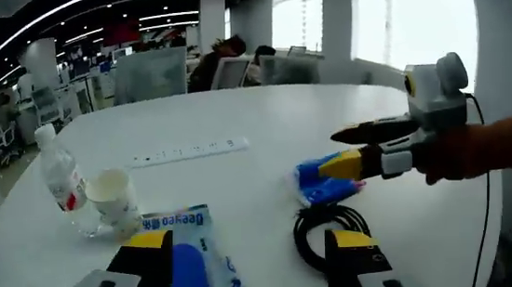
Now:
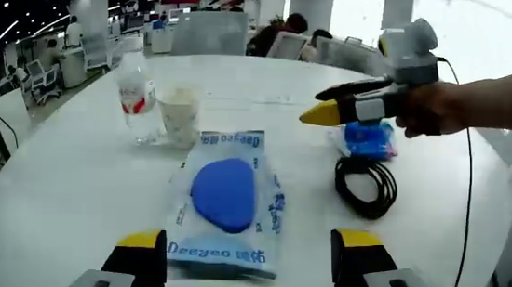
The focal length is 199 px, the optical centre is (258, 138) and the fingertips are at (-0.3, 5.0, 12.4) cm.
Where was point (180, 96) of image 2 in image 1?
[106, 190]
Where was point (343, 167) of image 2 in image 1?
[305, 223]
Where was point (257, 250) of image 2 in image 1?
out of view
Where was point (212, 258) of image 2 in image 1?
out of view
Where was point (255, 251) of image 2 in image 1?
out of view
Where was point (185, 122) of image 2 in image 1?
[120, 214]
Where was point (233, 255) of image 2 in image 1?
out of view
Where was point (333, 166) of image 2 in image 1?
[292, 224]
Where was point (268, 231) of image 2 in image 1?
out of view
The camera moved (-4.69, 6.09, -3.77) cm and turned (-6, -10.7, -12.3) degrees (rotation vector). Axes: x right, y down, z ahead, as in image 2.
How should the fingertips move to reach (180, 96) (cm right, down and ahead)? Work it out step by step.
In image 1: (106, 190)
Lens distortion: too large to triangulate
Depth by eye ≈ 29.6 cm
Right of the camera ≈ -12.5 cm
Down from the camera ≈ -6.8 cm
Offset = (right, down, depth) - fingertips = (-12.5, -6.8, 29.6) - (-0.3, 5.0, 12.4) = (-12.2, -11.8, 17.2) cm
If I closed now, would that point be between the fingertips? no
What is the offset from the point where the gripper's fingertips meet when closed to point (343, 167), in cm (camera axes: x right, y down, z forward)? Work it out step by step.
In image 1: (305, 223)
Lens distortion: too large to triangulate
Depth by eye ≈ 27.6 cm
Right of the camera ≈ 12.9 cm
Down from the camera ≈ 4.4 cm
Offset = (right, down, depth) - fingertips = (12.9, 4.4, 27.6) - (-0.3, 5.0, 12.4) = (13.2, -0.6, 15.2) cm
If I closed now, would that point be between the fingertips? no
